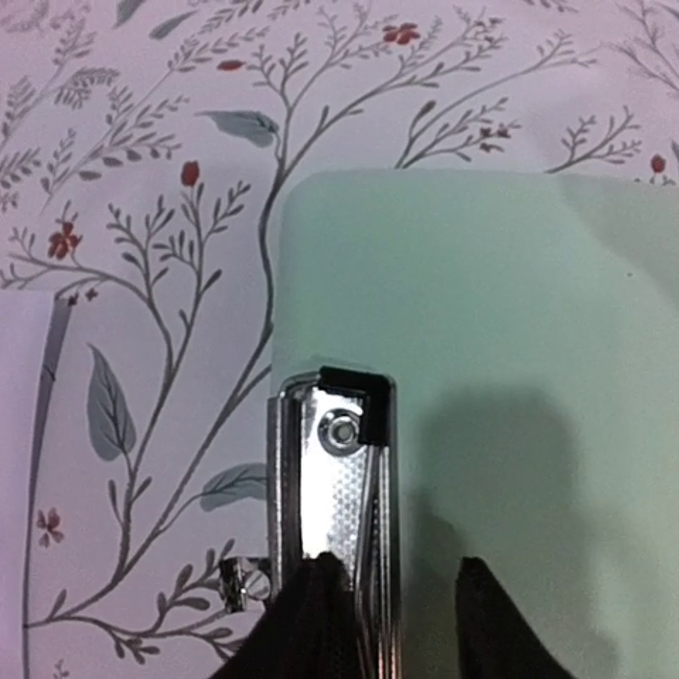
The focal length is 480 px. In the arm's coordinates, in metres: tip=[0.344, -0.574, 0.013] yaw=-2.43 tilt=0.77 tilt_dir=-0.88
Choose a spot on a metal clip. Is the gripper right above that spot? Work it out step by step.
Metal clip: at (333, 494)
Going straight down, the gripper lands at: (392, 581)
Gap right in the image ≈ -0.013 m
Gap up in the image ≈ 0.019 m
Image right, in the arm's axes = (cos(yaw), sin(yaw)) = (cos(-2.43), sin(-2.43)) = (-0.757, -0.653)
Image up, in the arm's axes = (-sin(yaw), cos(yaw)) = (0.653, -0.757)
Move = gap right × image right + gap up × image up = -0.013 × (-0.757, -0.653) + 0.019 × (0.653, -0.757) = (0.022, -0.006) m
Target = tip + move = (0.344, -0.574) + (0.022, -0.006) = (0.366, -0.580) m
Length of the move = √(0.022² + (-0.006)²) = 0.023 m
Lined up (within 0.02 m)? 0.023 ≥ 0.02, so no
